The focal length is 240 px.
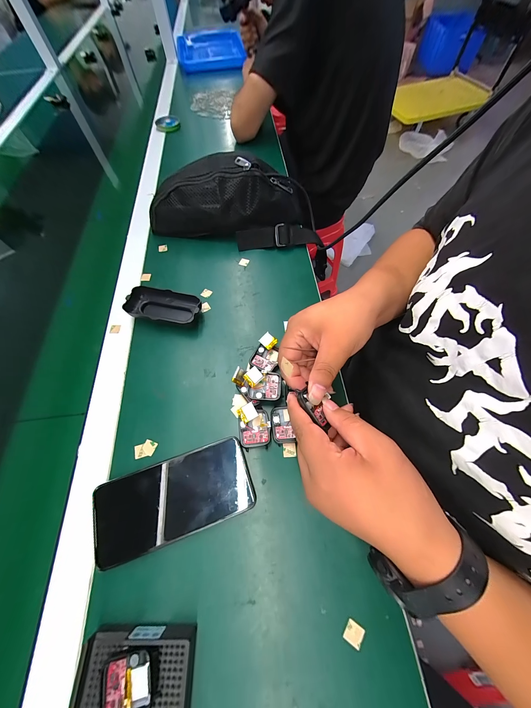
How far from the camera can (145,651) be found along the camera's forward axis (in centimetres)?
19.8

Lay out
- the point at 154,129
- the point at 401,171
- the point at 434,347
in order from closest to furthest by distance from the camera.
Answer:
the point at 434,347 → the point at 154,129 → the point at 401,171

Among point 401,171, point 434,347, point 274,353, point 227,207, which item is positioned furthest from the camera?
point 401,171

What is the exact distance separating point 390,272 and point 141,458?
373mm

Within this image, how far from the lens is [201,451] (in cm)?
27.6

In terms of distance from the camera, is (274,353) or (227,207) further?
(227,207)

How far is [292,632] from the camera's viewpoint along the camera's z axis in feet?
0.716

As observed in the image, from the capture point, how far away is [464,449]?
0.196 metres

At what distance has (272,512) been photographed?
0.259 metres

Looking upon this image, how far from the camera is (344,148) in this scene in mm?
668

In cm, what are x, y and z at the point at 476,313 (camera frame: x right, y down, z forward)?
(17.2, -3.3, 19.3)

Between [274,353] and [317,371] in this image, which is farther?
[274,353]

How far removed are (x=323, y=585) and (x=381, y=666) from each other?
69 mm

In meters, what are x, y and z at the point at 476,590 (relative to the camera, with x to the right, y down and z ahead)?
(0.133, 0.149, 0.149)

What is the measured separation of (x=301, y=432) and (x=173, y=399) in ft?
0.634

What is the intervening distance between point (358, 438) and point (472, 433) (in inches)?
3.60

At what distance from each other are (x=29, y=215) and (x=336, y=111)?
135.7cm

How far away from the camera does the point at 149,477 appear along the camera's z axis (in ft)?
0.865

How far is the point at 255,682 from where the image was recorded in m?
0.205

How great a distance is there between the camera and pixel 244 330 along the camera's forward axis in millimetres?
364

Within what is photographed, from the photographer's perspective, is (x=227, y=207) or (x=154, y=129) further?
(x=154, y=129)

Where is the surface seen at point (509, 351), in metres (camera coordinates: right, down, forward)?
(0.173, -0.002, 0.167)

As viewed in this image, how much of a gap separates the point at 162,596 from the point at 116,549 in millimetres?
63
